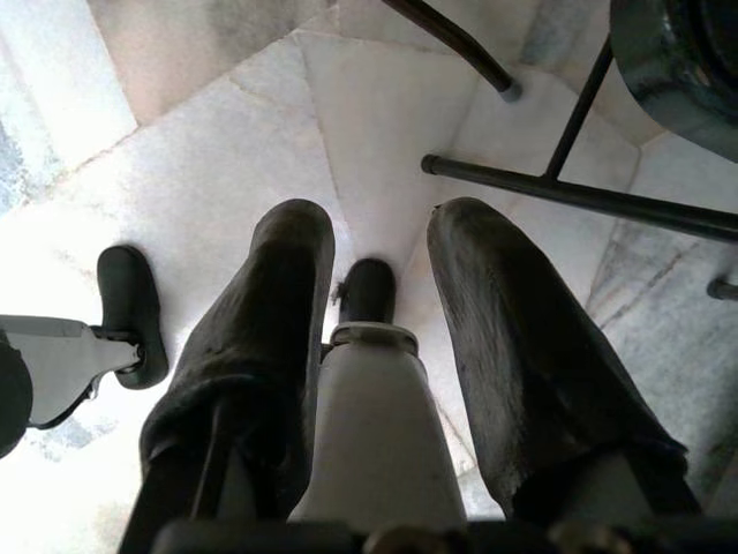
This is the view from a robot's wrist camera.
How far off is the spot at x=623, y=326 from the spot at x=601, y=65?
A: 27.8 inches
B: 14.7 inches
-> B
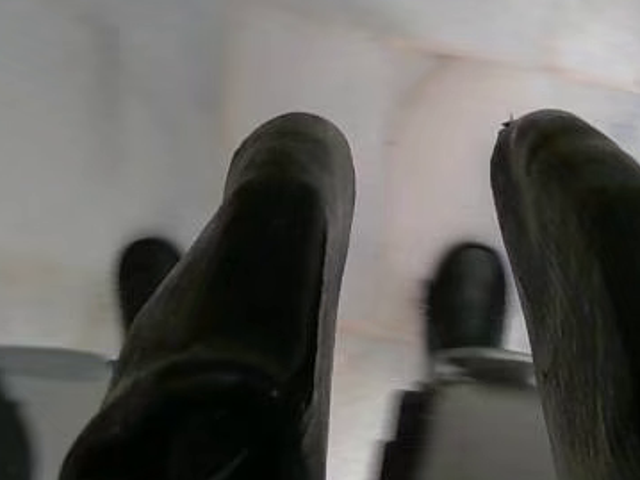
How far off is the spot at x=123, y=100 from the spot at x=254, y=141?
A: 23.7 inches
B: 37.0 inches
-> A
